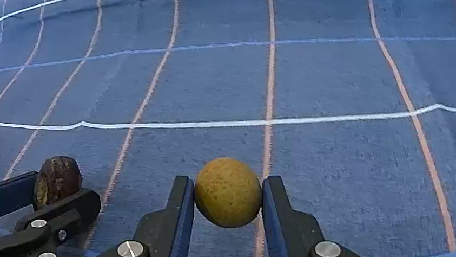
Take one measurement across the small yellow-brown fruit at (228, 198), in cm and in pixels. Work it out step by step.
True size ≈ 2.6 cm
Edge pixels: (228, 157), (228, 228)
Apparent size = 228 − 157 = 71 px
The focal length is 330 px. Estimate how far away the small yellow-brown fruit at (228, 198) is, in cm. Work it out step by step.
Distance = focal length × true size / apparent size = 330 × 2.6 / 71 = 12.1 cm
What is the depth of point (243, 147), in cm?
18.7
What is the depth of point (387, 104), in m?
0.190
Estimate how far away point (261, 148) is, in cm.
18.4
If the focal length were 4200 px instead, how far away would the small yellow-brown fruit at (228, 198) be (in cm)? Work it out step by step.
Distance = focal length × true size / apparent size = 4200 × 2.6 / 71 = 153.8 cm
